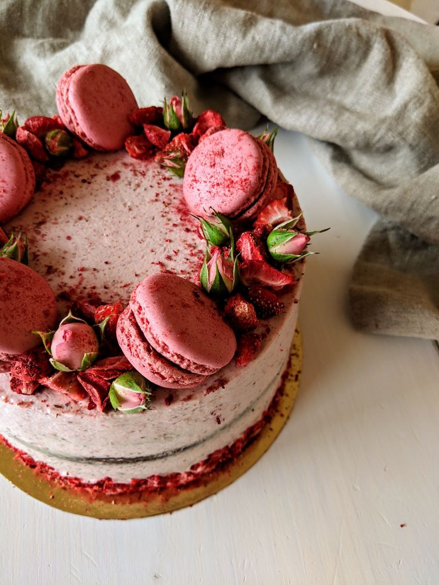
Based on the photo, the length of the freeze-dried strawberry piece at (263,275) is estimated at 2.4 cm.
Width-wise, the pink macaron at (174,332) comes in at 4.4 cm.
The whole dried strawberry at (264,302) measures 1.1 cm across.
